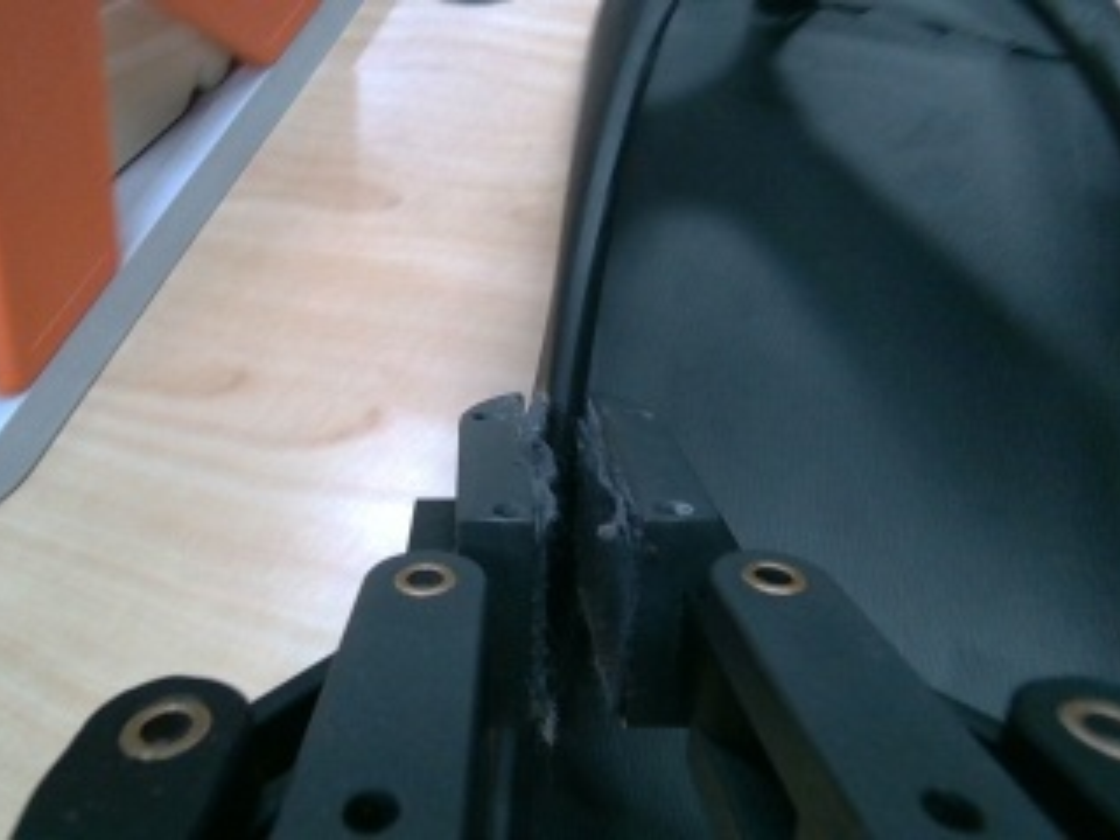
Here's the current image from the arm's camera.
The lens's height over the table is fourteen centimetres.
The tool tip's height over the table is three centimetres.
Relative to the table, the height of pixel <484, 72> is zero centimetres.
